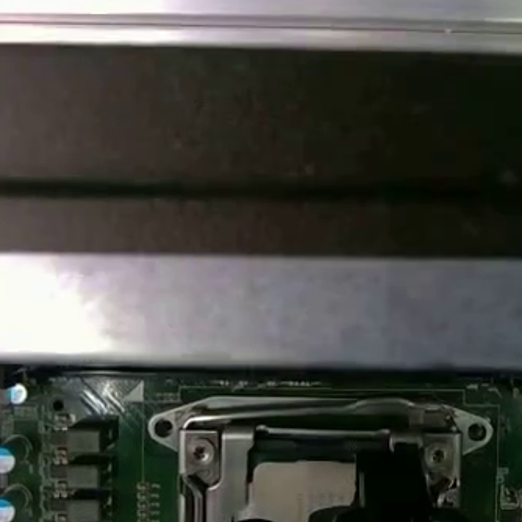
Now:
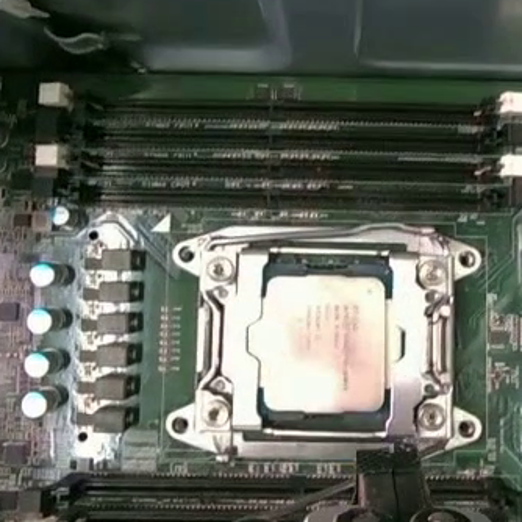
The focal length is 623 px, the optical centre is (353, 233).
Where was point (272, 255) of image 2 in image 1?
[258, 436]
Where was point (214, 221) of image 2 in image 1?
[193, 389]
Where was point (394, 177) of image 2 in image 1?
hidden
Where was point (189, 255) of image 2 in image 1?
[166, 428]
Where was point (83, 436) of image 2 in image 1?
out of view
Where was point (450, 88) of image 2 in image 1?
hidden
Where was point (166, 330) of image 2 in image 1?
[144, 509]
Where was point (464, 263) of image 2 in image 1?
[474, 436]
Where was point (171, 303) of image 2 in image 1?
[148, 480]
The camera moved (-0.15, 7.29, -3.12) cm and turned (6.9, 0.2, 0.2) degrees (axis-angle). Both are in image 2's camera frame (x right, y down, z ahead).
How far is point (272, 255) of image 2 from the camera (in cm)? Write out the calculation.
Match in image 1: (258, 436)
Lens distortion: small
Without the rotation = (258, 436) rotated by (-6.9, -0.2, -0.2) degrees = (252, 523)
Shift in y = 523 − 255 = 268 px
Pixels from centre = 523 − 233 = 290 px
Depth = (focal length × move down − pixels from centre × move ahead) / shift = (623 × 7.29 − 290 × (-3.12)) / 268 = (4541.67 − (-904.8)) / 268 = 5446.47 / 268 = 20.3 cm
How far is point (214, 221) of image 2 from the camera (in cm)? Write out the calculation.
Match in image 1: (193, 389)
Lens distortion: small
Without the rotation = (193, 389) rotated by (-6.9, -0.2, -0.2) degrees = (185, 472)
Shift in y = 472 − 221 = 251 px
Pixels from centre = 472 − 233 = 239 px
Depth = (focal length × move down − pixels from centre × move ahead) / shift = (623 × 7.29 − 239 × (-3.12)) / 251 = (4541.67 − (-745.68)) / 251 = 5287.35 / 251 = 21.1 cm
